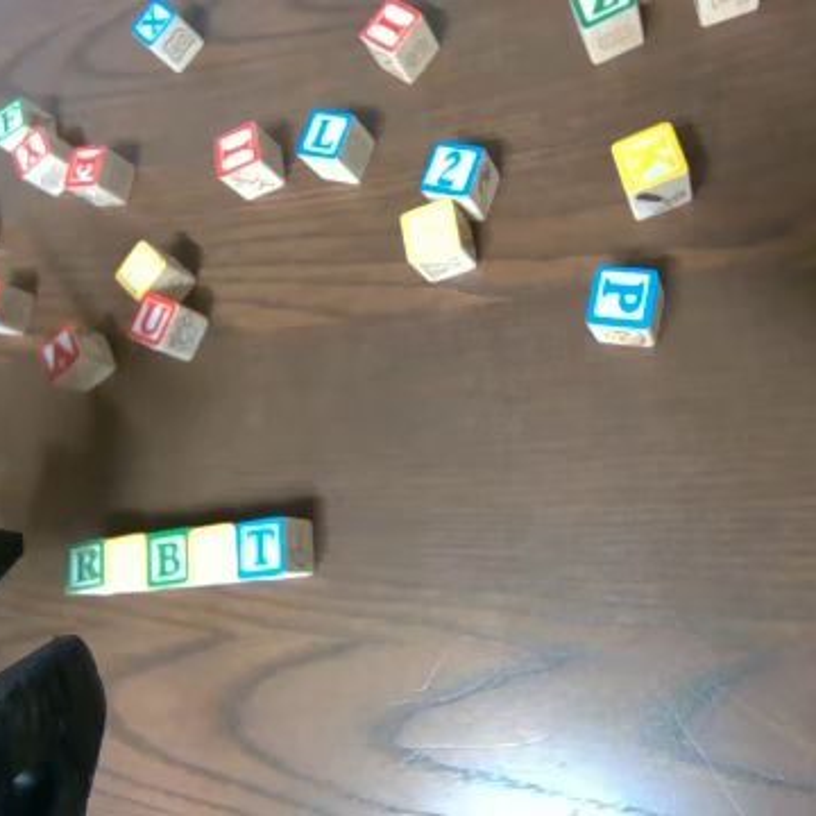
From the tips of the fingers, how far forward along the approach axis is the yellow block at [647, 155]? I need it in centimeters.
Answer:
30.0 cm
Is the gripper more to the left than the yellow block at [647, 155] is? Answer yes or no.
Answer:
yes
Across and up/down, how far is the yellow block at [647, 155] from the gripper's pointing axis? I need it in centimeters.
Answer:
9.2 cm right, 3.4 cm up
